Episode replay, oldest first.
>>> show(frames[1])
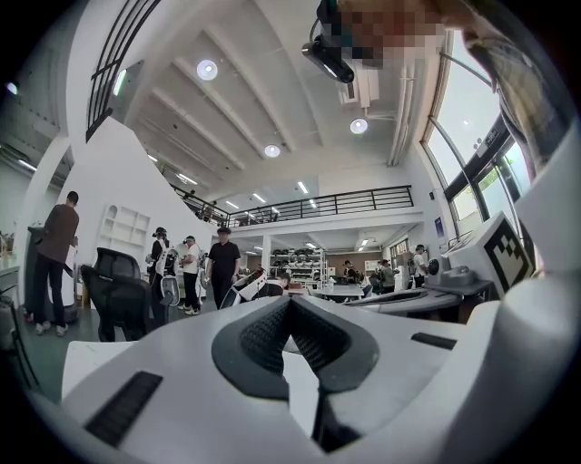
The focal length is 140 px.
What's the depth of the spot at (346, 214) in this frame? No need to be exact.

4.0 m

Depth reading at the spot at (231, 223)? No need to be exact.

6.5 m

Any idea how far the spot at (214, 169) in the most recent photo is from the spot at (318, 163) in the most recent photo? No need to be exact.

5.1 m

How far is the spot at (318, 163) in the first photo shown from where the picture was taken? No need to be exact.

5.2 m

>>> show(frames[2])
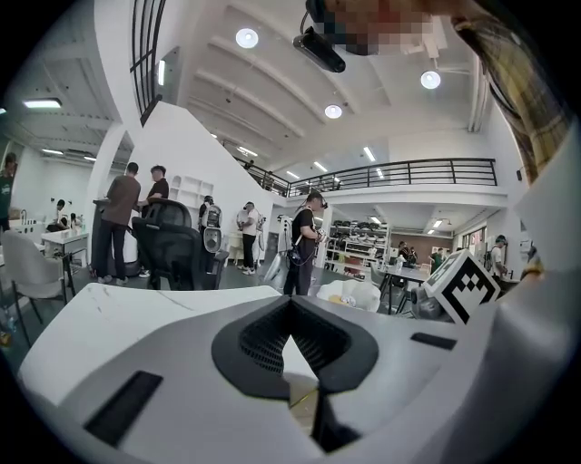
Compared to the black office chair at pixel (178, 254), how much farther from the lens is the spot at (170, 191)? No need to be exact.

1.6 m

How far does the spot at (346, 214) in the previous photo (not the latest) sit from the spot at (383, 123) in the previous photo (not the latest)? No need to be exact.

3.4 m

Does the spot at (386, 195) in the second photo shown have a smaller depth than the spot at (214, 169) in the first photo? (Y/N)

Y

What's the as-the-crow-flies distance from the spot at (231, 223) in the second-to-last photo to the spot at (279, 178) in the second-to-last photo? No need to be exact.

3.2 m

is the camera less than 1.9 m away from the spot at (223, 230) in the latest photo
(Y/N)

N

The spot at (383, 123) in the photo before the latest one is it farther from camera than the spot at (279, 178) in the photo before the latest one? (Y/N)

N

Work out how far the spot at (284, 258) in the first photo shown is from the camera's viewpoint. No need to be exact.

4.8 m

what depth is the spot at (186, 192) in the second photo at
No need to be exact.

2.5 m

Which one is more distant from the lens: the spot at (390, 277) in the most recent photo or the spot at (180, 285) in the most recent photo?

the spot at (390, 277) in the most recent photo

